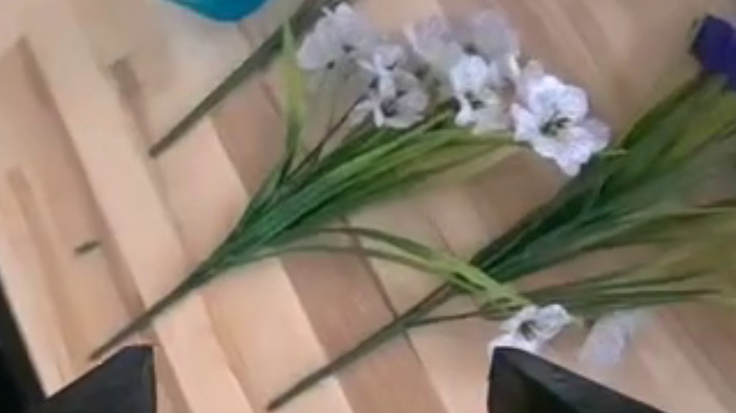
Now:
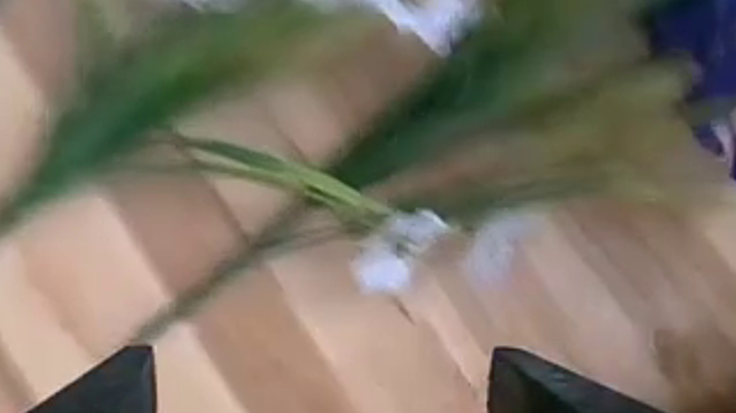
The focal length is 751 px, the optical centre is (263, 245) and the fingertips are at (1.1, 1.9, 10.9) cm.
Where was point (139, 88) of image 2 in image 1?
[323, 186]
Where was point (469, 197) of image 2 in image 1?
[591, 296]
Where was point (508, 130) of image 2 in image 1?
[627, 245]
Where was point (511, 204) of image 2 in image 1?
[625, 304]
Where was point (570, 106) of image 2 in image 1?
[682, 230]
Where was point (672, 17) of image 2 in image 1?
out of view
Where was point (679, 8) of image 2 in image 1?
out of view
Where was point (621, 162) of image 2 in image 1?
[725, 279]
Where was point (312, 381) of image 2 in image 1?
out of view
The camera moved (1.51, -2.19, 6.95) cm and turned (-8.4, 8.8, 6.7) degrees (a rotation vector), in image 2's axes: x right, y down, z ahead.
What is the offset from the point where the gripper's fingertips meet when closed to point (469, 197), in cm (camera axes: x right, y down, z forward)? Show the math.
Same point in image 1: (591, 296)
Lens distortion: small
With the camera's turn undone = (591, 296) rotated by (8.4, -8.8, -6.7) degrees = (460, 156)
Shift in y = 156 - 197 = -41 px
Pixels from centre = 156 - 245 = -89 px
Depth = (focal length * move down - pixels from centre * move ahead) / shift = (751 * (-2.19) - (-89) * 6.95) / (-41) = (-1644.69 - (-618.55)) / (-41) = -1026.14 / (-41) = 25.0 cm
Right of the camera = (x - centre x) * depth / focal length = (469 - 263) * 25.0 / 751 = 6.9 cm
Down from the camera = (y - centre y) * depth / focal length = (197 - 245) * 25.0 / 751 = -1.6 cm
Offset = (right, down, depth) - fingertips = (6.9, -1.6, 25.0) - (1.1, 1.9, 10.9) = (5.8, -3.5, 14.1) cm
Is that point where the fingertips would close? no
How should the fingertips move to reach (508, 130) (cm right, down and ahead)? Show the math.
Same point in image 1: (627, 245)
Lens distortion: small
With the camera's turn undone = (627, 245) rotated by (8.4, -8.8, -6.7) degrees = (489, 103)
Shift in y = 103 - 130 = -27 px
Pixels from centre = 103 - 245 = -142 px
Depth = (focal length * move down - pixels from centre * move ahead) / shift = (751 * (-2.19) - (-142) * 6.95) / (-27) = (-1644.69 - (-986.9)) / (-27) = -657.79 / (-27) = 24.4 cm
Right of the camera = (x - centre x) * depth / focal length = (508 - 263) * 24.4 / 751 = 8.0 cm
Down from the camera = (y - centre y) * depth / focal length = (130 - 245) * 24.4 / 751 = -3.7 cm
Offset = (right, down, depth) - fingertips = (8.0, -3.7, 24.4) - (1.1, 1.9, 10.9) = (6.9, -5.6, 13.5) cm
Is that point where the fingertips would close? no
